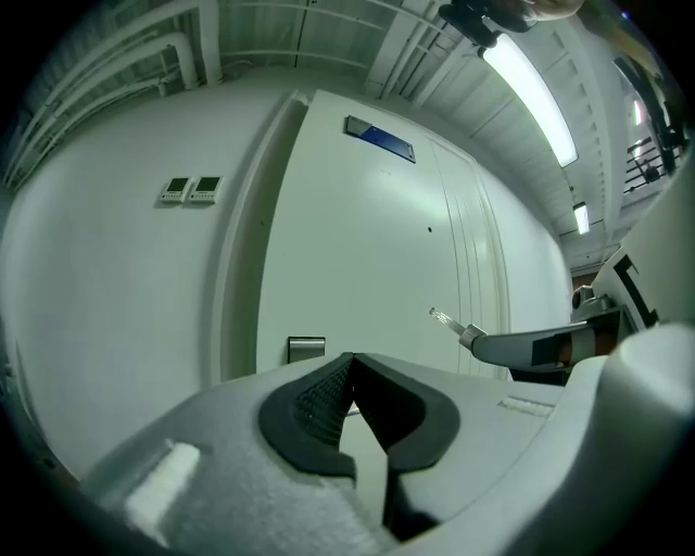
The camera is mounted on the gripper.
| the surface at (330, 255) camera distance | 32.7 cm. |
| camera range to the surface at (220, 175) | 33.4 cm. |
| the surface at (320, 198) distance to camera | 34.1 cm. |
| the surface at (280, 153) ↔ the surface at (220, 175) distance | 17.9 cm. |
